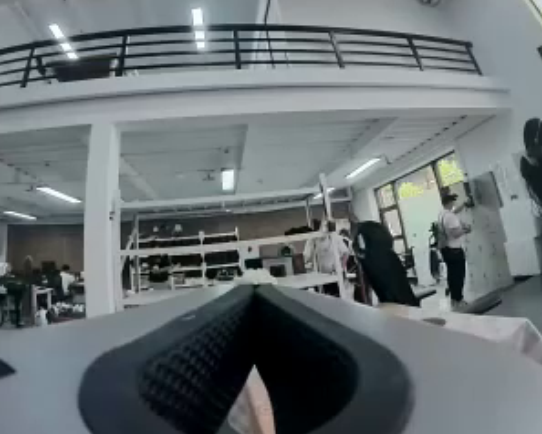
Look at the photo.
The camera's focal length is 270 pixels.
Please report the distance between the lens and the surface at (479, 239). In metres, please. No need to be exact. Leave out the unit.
3.7
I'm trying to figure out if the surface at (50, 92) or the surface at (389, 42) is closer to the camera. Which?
surface at (50, 92)
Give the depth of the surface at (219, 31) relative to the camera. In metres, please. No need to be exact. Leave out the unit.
2.7
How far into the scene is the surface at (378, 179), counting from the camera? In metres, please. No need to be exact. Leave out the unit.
5.7
